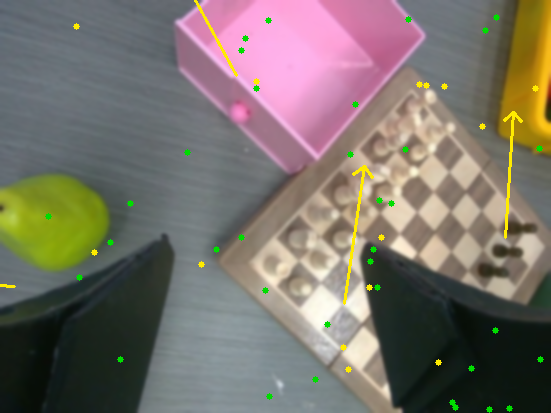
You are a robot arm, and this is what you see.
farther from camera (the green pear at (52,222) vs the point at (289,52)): the point at (289,52)
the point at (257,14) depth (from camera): 340 millimetres
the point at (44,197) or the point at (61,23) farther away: the point at (61,23)
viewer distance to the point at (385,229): 333 millimetres
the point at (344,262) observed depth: 319 millimetres
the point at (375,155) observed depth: 338 millimetres
